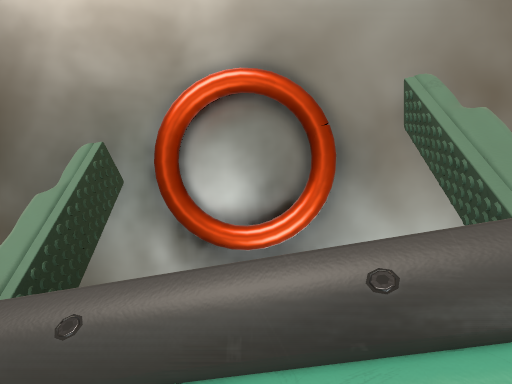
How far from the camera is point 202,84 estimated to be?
0.188 metres

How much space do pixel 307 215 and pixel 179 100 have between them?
8.1 centimetres

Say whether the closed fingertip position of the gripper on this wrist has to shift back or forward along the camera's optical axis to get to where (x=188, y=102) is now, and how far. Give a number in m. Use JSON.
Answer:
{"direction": "forward", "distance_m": 0.037}

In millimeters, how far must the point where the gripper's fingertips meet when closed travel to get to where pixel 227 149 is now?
50

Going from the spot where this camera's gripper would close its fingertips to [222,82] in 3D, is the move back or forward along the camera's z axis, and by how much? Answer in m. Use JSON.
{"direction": "forward", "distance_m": 0.037}

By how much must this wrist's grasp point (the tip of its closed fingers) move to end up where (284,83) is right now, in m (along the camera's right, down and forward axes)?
(0.015, -0.029, 0.036)

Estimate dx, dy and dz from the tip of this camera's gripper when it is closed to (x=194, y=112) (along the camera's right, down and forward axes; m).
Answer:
(-0.028, -0.016, 0.040)

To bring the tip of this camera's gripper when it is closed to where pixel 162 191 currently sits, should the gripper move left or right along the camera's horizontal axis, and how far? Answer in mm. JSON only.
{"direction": "left", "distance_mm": 43}

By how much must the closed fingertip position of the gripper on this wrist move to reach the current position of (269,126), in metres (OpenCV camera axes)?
(0.008, -0.011, 0.048)

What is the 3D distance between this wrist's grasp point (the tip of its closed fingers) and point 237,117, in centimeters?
5.1

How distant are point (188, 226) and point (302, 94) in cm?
8.2

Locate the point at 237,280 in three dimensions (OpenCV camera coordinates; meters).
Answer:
(-0.003, 0.014, 0.065)

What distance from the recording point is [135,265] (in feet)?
0.659

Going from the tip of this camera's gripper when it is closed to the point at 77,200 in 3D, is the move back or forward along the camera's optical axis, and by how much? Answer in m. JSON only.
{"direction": "back", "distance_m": 0.023}

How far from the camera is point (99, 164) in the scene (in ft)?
0.480

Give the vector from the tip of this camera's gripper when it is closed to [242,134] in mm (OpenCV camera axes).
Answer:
(-5, -7, 48)

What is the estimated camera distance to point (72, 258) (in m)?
0.120

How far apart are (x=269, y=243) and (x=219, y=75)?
8.2 cm

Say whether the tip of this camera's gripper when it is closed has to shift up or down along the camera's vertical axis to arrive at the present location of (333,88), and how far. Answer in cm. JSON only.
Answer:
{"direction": "up", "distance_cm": 2.9}

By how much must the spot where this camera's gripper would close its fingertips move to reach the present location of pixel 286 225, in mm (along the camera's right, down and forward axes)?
(16, 37, 36)
